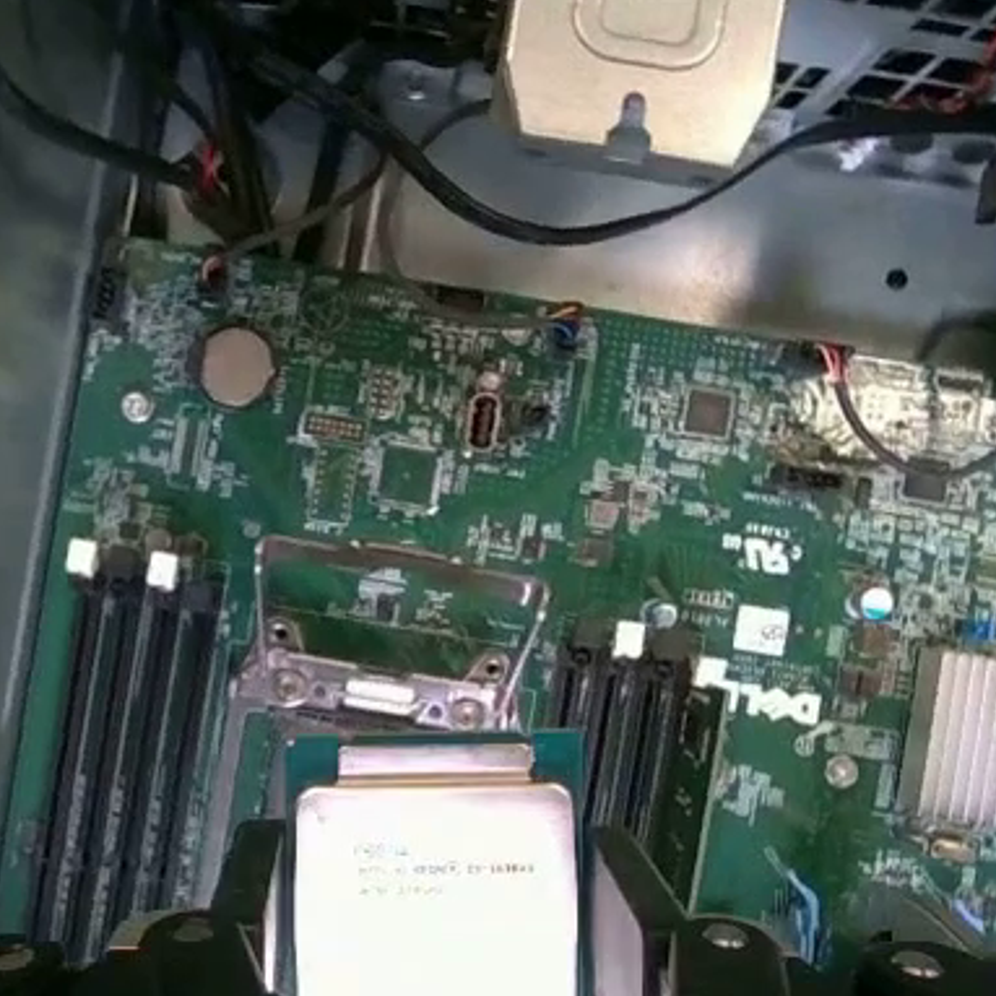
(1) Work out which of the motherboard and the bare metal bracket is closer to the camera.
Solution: the bare metal bracket
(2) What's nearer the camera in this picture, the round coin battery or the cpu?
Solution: the cpu
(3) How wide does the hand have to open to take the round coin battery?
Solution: ~2.1 centimetres
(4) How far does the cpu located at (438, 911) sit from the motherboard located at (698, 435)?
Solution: ~16.6 centimetres
